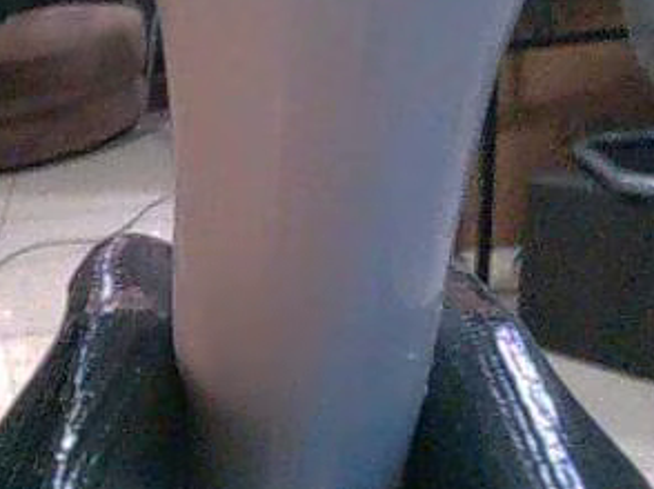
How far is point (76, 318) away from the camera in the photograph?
0.08 metres

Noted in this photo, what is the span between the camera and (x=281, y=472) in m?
0.07

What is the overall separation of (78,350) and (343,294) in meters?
0.02

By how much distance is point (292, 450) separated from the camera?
0.07m

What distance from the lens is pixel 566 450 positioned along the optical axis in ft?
0.22

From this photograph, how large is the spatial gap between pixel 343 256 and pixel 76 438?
0.072 ft

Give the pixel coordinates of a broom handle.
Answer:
(341, 112)

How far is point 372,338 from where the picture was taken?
0.206 ft

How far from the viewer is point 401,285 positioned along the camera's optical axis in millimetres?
61

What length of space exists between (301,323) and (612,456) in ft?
0.08

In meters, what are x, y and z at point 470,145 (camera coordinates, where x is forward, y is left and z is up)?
(0.061, -0.009, 0.007)

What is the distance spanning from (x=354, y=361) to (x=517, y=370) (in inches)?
0.66

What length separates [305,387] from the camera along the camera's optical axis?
6.4 centimetres

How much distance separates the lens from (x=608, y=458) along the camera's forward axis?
2.69 inches

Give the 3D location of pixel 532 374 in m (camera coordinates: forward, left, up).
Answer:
(0.074, -0.016, -0.010)
